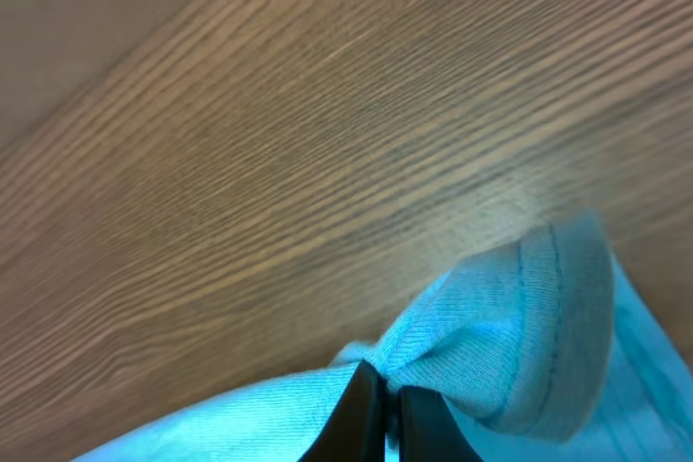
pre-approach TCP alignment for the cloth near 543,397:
52 mm right and 39 mm down
